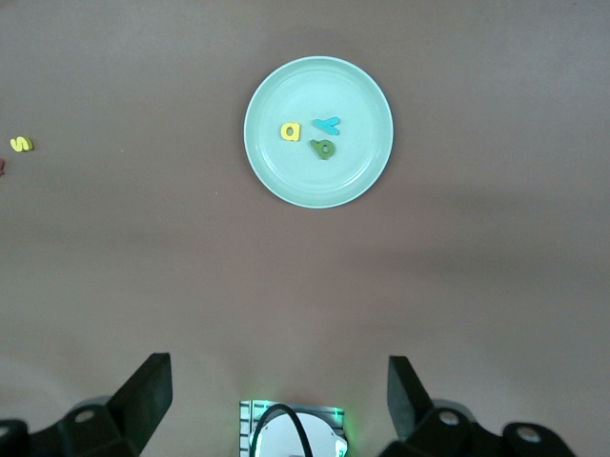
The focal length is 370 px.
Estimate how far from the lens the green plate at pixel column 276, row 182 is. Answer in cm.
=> 52.7
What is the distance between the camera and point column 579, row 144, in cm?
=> 50.1
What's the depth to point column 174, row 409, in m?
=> 0.701
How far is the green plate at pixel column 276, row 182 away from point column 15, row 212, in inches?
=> 16.5
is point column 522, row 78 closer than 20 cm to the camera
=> No
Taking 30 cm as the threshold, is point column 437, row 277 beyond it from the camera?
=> Yes
